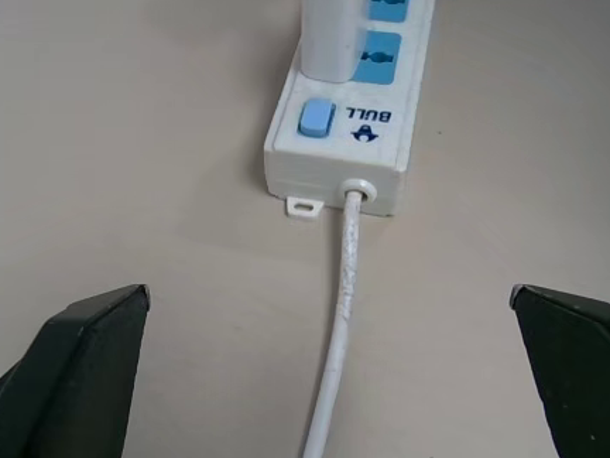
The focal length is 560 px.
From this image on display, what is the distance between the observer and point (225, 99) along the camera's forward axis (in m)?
0.28

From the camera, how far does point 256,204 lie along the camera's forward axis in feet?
0.81

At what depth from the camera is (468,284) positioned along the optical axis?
225 mm

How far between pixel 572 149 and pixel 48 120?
0.815 feet

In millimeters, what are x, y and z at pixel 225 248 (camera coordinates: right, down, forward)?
(-34, 8, 235)

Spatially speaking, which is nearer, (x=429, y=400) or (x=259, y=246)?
(x=429, y=400)

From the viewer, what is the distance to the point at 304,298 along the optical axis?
0.731 feet

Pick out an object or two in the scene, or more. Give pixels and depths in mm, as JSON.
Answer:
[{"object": "power strip", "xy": [353, 89], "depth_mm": 233}]

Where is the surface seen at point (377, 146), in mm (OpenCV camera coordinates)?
(28, -31, 218)

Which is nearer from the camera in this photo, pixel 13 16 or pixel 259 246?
pixel 259 246

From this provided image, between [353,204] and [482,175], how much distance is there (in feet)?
0.22

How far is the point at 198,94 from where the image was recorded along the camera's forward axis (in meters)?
0.28

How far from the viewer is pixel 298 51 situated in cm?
24.1

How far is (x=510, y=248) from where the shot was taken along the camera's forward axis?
23.4cm

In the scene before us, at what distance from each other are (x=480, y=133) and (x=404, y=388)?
0.421 ft

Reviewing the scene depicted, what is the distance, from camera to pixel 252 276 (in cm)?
22.8

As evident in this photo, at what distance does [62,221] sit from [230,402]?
0.366 feet

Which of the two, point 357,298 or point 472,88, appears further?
point 472,88
